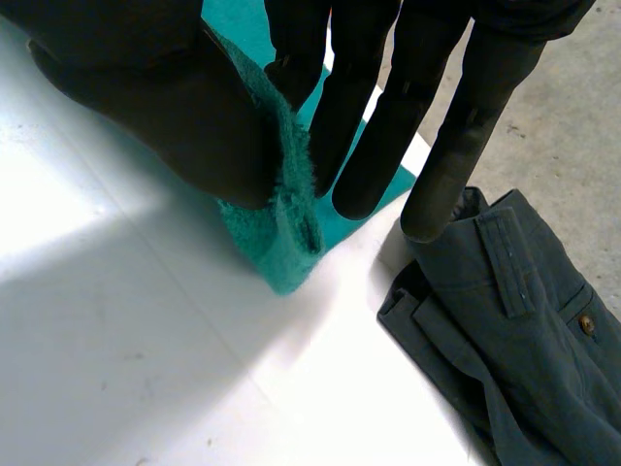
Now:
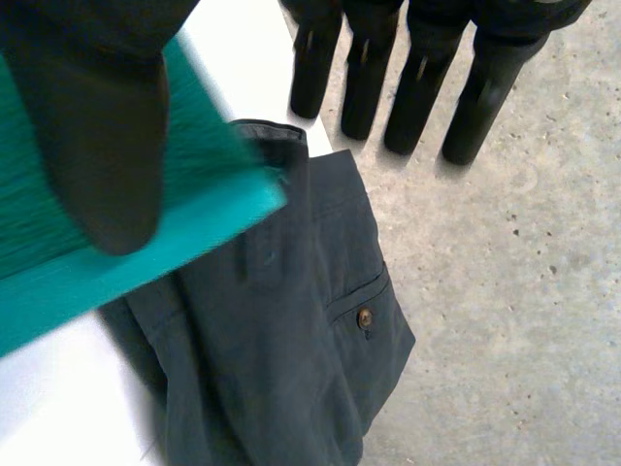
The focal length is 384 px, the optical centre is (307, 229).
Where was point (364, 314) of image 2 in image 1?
[585, 321]
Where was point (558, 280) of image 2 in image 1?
out of view
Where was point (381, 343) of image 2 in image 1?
[611, 345]
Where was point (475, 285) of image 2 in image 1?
out of view
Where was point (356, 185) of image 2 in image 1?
[535, 216]
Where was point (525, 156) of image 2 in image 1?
out of view
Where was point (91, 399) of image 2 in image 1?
[429, 411]
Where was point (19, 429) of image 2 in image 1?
[408, 429]
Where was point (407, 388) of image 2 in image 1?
out of view
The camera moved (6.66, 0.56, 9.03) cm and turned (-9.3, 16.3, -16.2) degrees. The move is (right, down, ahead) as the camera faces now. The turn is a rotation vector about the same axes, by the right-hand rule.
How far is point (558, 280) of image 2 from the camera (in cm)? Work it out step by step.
In image 1: out of view, so can't triangulate
Depth ≈ 52.9 cm
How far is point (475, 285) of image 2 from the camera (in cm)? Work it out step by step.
In image 1: out of view, so can't triangulate
Depth ≈ 56.9 cm
